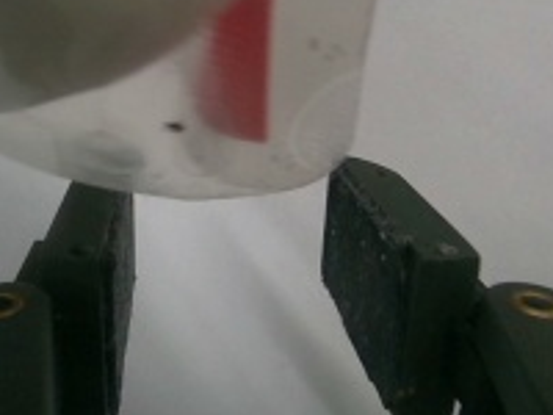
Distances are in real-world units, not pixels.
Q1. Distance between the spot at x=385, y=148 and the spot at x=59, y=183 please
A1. Approximately 93 millimeters

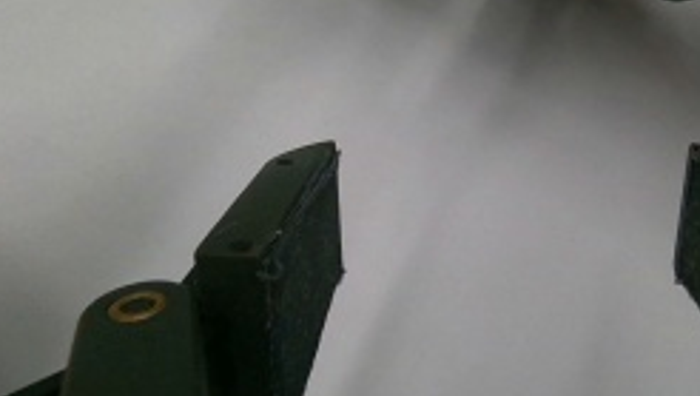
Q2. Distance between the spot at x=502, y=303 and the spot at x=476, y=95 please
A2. Approximately 76 millimeters

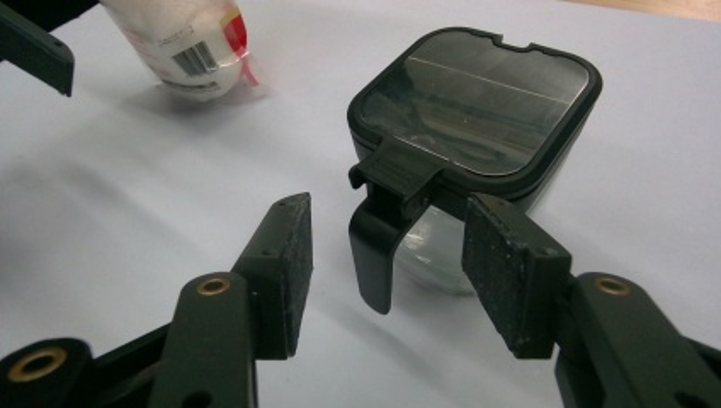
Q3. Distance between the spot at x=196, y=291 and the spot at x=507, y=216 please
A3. Approximately 68 millimeters

